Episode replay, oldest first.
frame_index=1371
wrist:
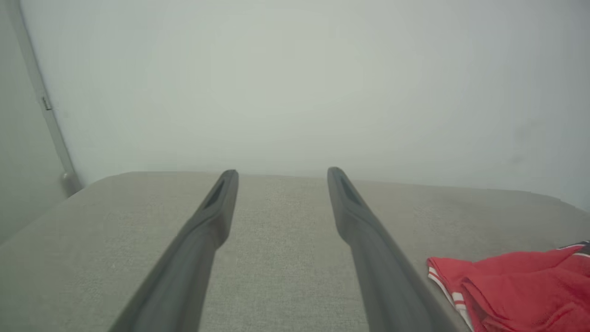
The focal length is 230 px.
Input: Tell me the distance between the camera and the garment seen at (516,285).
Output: The depth of the garment seen at (516,285) is 0.242 m.
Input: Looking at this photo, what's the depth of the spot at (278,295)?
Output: Along the camera's viewing axis, the spot at (278,295) is 0.249 m out.
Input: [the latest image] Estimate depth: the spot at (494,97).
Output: The distance between the lens and the spot at (494,97) is 0.621 m.
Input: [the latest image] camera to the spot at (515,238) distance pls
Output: The distance from the camera to the spot at (515,238) is 0.351 m.
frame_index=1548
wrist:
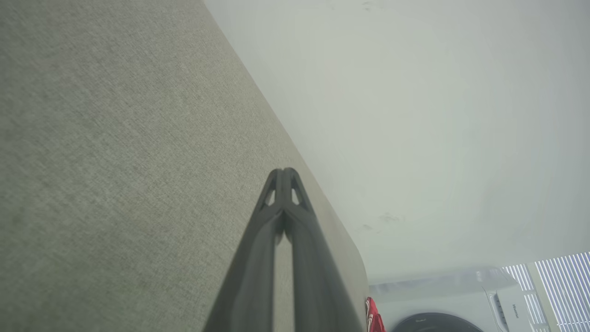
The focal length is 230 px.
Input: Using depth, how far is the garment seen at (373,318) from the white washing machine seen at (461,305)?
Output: The garment seen at (373,318) and the white washing machine seen at (461,305) sit about 0.797 m from each other.
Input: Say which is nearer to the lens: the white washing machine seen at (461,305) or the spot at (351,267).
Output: Out of the white washing machine seen at (461,305) and the spot at (351,267), closest to the camera is the spot at (351,267).
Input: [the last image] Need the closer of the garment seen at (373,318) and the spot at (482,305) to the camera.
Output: In the comparison between the garment seen at (373,318) and the spot at (482,305), the closer to the camera is the garment seen at (373,318).
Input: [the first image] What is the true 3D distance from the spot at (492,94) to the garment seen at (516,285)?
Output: Measured in 3D, the distance from the spot at (492,94) to the garment seen at (516,285) is 0.587 m.
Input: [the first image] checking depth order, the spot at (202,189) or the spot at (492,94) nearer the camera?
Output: Looking at the spot at (202,189) and the spot at (492,94), what sits nearer the lens is the spot at (202,189).
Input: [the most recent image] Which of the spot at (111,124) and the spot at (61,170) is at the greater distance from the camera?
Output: Measured from the camera, the farther of the spot at (111,124) and the spot at (61,170) is the spot at (111,124).
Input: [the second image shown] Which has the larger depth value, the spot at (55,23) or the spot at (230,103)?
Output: From the camera's viewpoint, the farther of the spot at (55,23) and the spot at (230,103) is the spot at (230,103).
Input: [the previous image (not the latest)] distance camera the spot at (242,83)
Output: The scene depth at the spot at (242,83) is 0.602 m.
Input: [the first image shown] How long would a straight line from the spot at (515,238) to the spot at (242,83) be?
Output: The straight-line distance between the spot at (515,238) and the spot at (242,83) is 0.647 m.
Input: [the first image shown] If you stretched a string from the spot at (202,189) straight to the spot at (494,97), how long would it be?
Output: The segment joining the spot at (202,189) and the spot at (494,97) has a length of 0.805 m.
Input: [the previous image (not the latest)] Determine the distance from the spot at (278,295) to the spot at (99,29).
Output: Between the spot at (278,295) and the spot at (99,29), the distance is 0.728 m.
